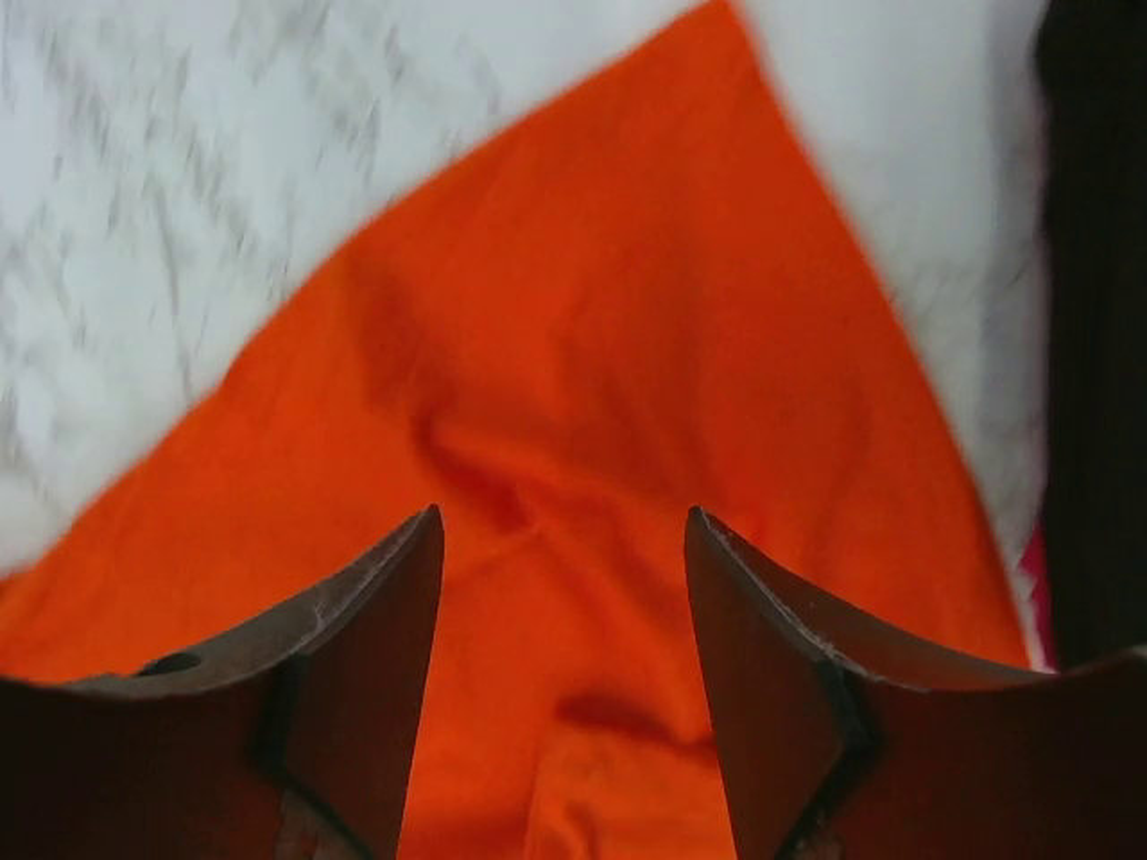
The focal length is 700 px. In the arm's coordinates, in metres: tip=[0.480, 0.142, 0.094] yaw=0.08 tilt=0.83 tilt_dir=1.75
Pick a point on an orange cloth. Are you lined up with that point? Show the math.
Orange cloth: pixel (622, 321)
Spot straight below the gripper: (587, 490)
Error right in the picture ~ 0.011 m
Error up in the picture ~ 0.051 m
Picture right, in the arm's axes = (cos(yaw), sin(yaw)) = (cos(0.08), sin(0.08)) = (0.997, 0.080)
Picture up, in the arm's axes = (-sin(yaw), cos(yaw)) = (-0.080, 0.997)
Move = error right * picture right + error up * picture up = 0.011 * (0.997, 0.080) + 0.051 * (-0.080, 0.997) = (0.007, 0.052) m
Goal = tip + move = (0.480, 0.142) + (0.007, 0.052) = (0.487, 0.194) m
Length of the move = sqrt(0.007**2 + 0.052**2) = 0.052 m
Lined up (within 0.02 m)? 0.052 >= 0.02, so no
